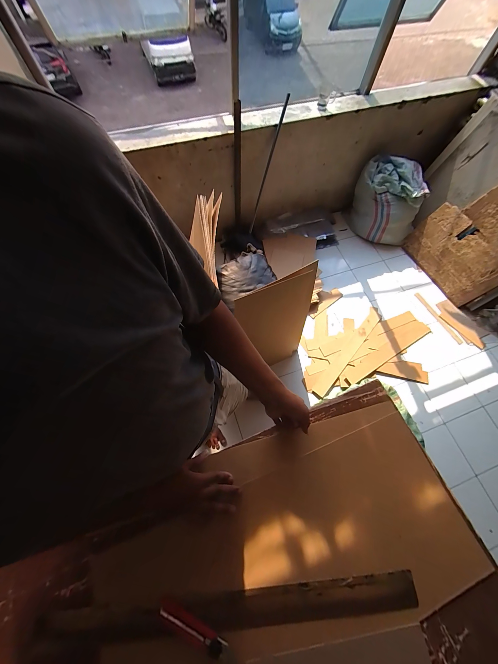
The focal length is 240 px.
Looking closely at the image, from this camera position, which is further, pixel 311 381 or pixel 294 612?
pixel 311 381

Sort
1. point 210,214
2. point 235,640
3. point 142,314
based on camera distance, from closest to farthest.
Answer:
1. point 142,314
2. point 235,640
3. point 210,214

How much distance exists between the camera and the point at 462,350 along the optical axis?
1.71 metres

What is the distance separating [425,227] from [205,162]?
177.0 cm

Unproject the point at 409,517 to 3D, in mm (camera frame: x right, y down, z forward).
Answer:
(360, 415, 529)

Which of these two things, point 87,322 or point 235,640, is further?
point 235,640

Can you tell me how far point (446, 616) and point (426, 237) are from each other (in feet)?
7.32

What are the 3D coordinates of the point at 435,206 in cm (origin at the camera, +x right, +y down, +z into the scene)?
(151.1, -101.4, 191.5)

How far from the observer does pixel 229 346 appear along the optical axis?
0.46 m

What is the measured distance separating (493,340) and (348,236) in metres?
1.37

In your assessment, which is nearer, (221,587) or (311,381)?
(221,587)

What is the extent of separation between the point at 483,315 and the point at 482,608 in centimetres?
196.6

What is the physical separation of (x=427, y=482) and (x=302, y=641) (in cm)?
41.1

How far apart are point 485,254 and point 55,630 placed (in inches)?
104.13

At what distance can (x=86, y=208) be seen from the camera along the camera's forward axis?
16.7 centimetres

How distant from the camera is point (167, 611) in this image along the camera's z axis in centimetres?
45.3

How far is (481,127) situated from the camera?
63.97 inches

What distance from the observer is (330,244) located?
2.04 meters

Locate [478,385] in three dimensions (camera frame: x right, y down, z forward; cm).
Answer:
(158.1, 37.1, 162.4)

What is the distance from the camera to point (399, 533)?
516 mm

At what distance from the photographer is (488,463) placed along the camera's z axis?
1.48 metres

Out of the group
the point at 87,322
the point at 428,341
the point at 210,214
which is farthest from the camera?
the point at 428,341

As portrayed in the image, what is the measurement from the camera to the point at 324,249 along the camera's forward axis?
206.4cm
